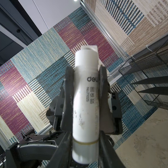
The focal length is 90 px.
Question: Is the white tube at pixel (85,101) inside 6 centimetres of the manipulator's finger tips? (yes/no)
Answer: Yes.

